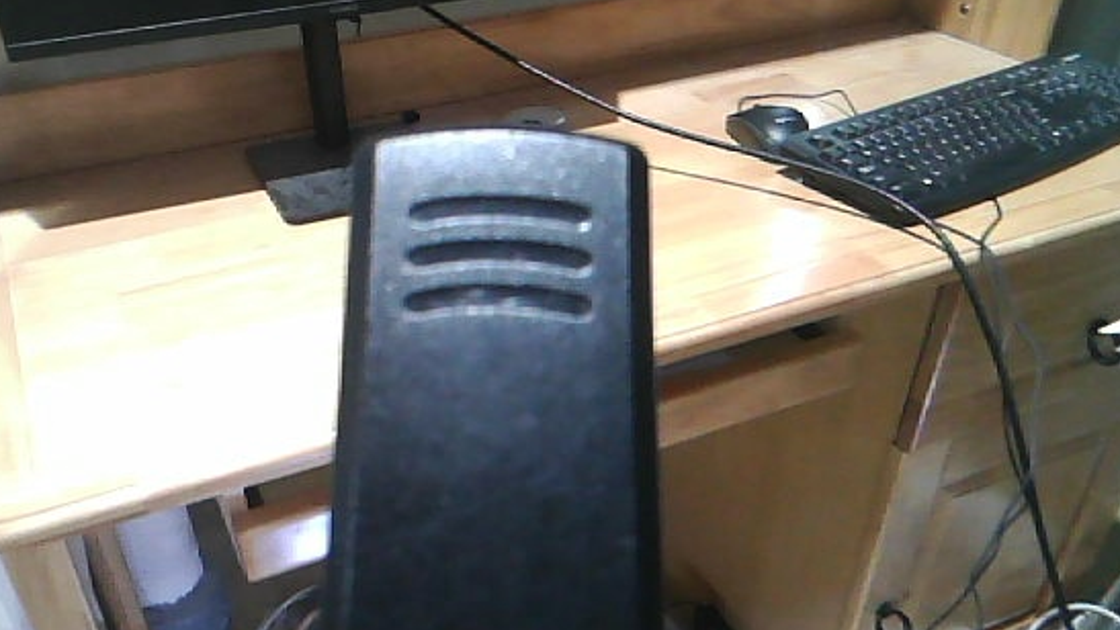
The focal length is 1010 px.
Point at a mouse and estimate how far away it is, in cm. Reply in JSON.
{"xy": [758, 127], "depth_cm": 98.1}
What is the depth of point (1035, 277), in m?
0.891
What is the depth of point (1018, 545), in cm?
118.8
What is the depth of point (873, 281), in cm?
79.3
